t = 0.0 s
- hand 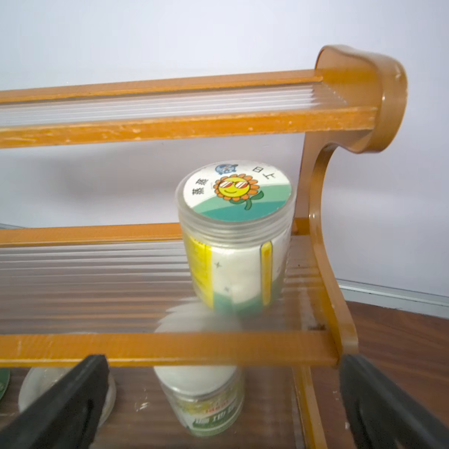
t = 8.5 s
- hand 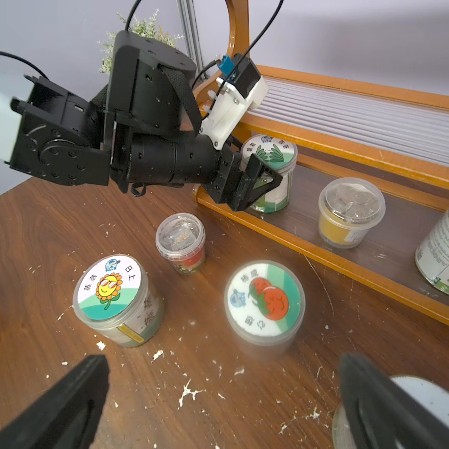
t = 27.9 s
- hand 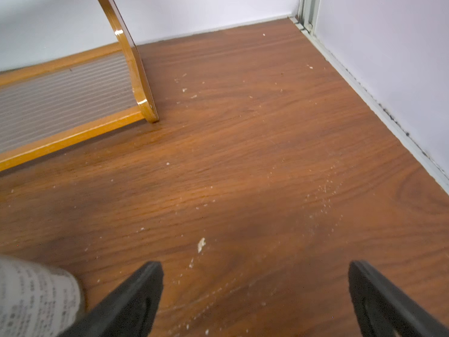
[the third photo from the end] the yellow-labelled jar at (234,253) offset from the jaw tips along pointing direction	70 mm.
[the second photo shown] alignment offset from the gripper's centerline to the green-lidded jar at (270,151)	Right 80 mm, up 18 mm.
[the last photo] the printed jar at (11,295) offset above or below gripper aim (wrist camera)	Down 16 mm.
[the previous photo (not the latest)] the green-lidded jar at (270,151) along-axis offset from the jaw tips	289 mm.
